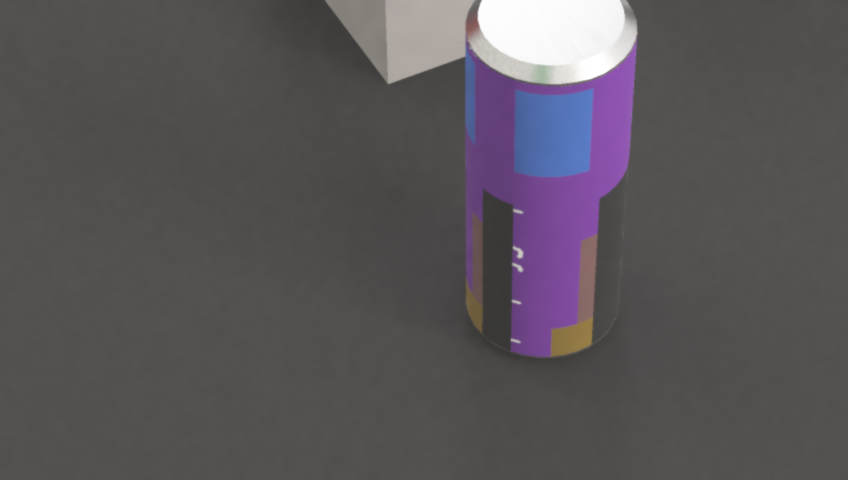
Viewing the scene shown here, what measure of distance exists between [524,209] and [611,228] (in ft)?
0.12

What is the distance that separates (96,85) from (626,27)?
0.860ft

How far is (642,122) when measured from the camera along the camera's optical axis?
2.909ft

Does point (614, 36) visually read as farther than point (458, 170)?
No

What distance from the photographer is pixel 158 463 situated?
77.8 centimetres

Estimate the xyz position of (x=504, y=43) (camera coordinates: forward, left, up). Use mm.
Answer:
(717, -24, 60)

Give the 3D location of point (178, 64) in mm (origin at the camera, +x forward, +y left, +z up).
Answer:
(913, 95, 68)

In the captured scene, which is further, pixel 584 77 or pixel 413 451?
pixel 413 451

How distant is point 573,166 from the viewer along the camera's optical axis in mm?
737

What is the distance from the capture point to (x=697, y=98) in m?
0.90

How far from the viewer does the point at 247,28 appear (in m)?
0.93

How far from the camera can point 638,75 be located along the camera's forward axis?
905 millimetres

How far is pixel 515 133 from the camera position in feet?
2.39

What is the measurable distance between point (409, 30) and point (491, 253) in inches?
5.71

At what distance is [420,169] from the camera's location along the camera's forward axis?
2.858 ft

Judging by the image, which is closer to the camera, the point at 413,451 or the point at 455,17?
the point at 413,451

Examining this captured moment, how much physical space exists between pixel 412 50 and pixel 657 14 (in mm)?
103
